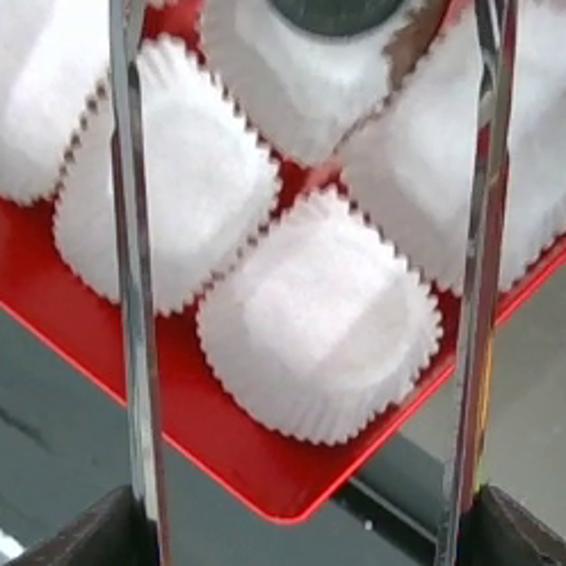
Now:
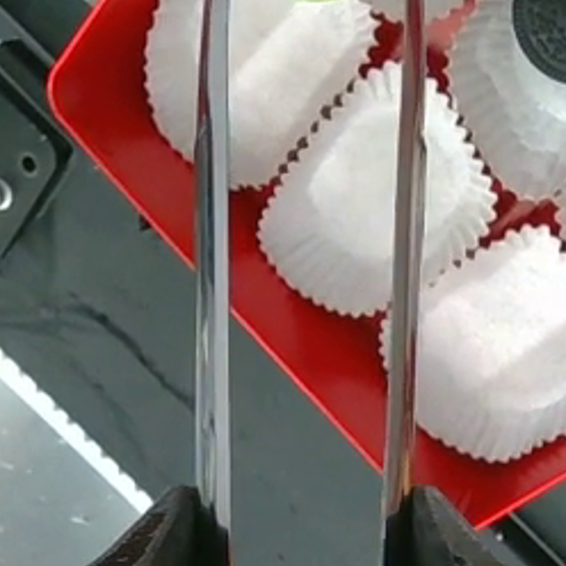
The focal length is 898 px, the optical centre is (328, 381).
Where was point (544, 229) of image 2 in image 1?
[331, 192]
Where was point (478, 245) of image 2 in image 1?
[269, 219]
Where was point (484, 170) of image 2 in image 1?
[259, 141]
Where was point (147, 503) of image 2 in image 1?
[16, 549]
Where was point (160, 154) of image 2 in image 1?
out of view
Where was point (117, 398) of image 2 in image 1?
out of view
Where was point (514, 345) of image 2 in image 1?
[339, 321]
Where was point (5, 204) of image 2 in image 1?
out of view
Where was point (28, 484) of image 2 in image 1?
out of view
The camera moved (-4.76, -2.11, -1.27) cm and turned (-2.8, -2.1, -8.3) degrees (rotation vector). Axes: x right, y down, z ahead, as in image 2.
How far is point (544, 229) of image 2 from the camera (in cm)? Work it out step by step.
Same point in image 1: (331, 192)
Lens distortion: small
Without the rotation = (331, 192) rotated by (2.8, 2.1, 8.3) degrees = (395, 150)
Shift in x = 395 - 544 = -149 px
Pixels from centre = 395 - 328 = 67 px
Depth = (focal length * move right - pixels from centre * move ahead) / shift = (898 * (-4.76) - 67 * (-1.27)) / (-149) = (-4274.48 - (-85.09)) / (-149) = -4189.39 / (-149) = 28.1 cm
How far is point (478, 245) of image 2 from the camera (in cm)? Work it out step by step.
Same point in image 1: (269, 219)
Lens distortion: small
Without the rotation = (269, 219) rotated by (2.8, 2.1, 8.3) degrees = (329, 169)
Shift in x = 329 - 478 = -149 px
Pixels from centre = 329 - 328 = 1 px
Depth = (focal length * move right - pixels from centre * move ahead) / shift = (898 * (-4.76) - 1 * (-1.27)) / (-149) = (-4274.48 - (-1.27)) / (-149) = -4273.21 / (-149) = 28.7 cm
